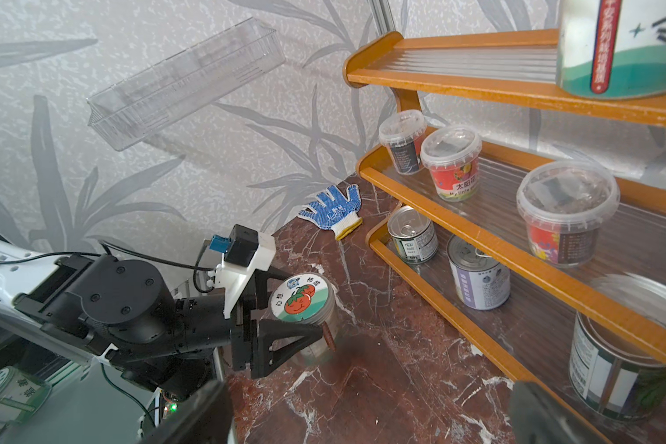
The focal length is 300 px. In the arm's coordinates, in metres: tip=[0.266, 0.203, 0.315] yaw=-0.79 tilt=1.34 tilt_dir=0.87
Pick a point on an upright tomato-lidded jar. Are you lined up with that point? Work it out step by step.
Upright tomato-lidded jar: pixel (301, 299)
Going straight down, the gripper lands: below the picture
Offset right in the picture ~ -0.160 m
Offset up in the picture ~ 0.191 m
Picture right, in the arm's axes = (cos(yaw), sin(yaw)) = (cos(-0.79), sin(-0.79)) = (0.704, -0.710)
Picture up, in the arm's axes = (-sin(yaw), cos(yaw)) = (0.710, 0.704)
Move = offset right * picture right + offset up * picture up = -0.160 * (0.704, -0.710) + 0.191 * (0.710, 0.704) = (0.023, 0.248) m
Goal = tip + move = (0.266, 0.203) + (0.023, 0.248) = (0.289, 0.451) m
Distance to move = sqrt(0.023**2 + 0.248**2) = 0.249 m
Lined up (within 0.02 m)? 0.249 >= 0.02, so no
